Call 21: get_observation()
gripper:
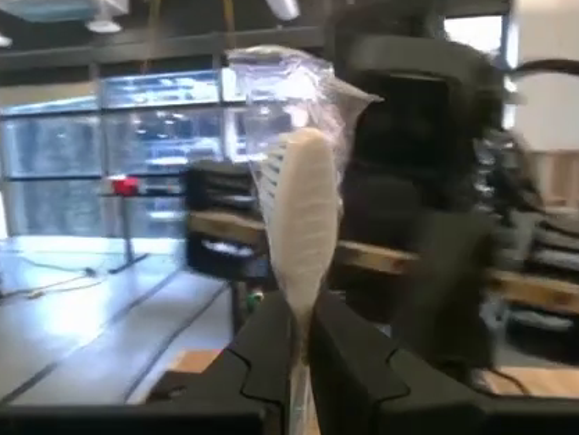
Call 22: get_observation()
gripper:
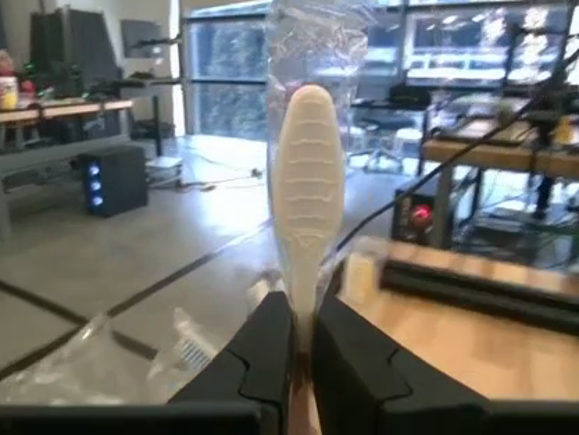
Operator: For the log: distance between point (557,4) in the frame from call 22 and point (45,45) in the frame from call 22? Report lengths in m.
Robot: They're about 4.23 meters apart.
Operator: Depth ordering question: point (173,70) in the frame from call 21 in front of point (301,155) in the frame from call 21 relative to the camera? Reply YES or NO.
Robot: NO.
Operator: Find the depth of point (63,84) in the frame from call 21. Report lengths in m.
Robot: It's 4.79 meters away.
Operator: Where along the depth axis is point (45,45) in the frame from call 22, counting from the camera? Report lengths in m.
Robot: 3.59 meters from the camera.
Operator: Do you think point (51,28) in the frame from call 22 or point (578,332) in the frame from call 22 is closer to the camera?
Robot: Point (578,332) in the frame from call 22, by the look of it.
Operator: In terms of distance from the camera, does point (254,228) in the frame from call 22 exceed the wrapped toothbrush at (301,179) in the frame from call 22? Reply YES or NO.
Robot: YES.
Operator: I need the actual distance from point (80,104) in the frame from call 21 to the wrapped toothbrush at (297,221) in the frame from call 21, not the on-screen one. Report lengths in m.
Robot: roughly 5.39 meters
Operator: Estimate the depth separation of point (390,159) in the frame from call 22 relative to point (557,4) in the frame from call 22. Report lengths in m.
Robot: Point (390,159) in the frame from call 22 is 0.87 meters farther back.
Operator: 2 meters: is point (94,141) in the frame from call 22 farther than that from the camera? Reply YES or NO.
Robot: YES.
